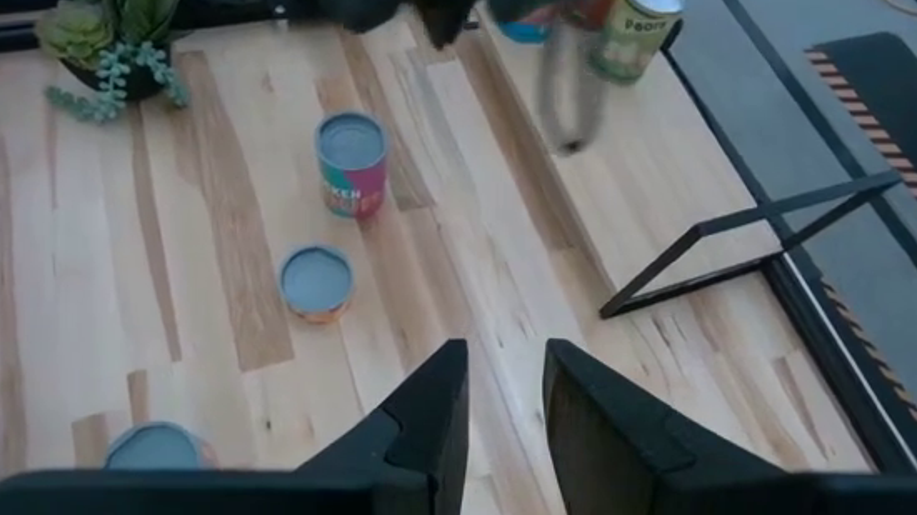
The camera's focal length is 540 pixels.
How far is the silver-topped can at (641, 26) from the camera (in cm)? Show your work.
True size ≈ 6.3 cm
Opposite edges: (610, 12), (666, 38)
Size in the image = √((666 − 610)² + (38 − 12)²) = 62 px
Depth = focal length × true size / size in the image = 540 × 6.3 / 62 = 54.9 cm
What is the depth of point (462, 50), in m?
0.659
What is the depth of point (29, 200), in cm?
49.9
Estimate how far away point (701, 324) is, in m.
0.553
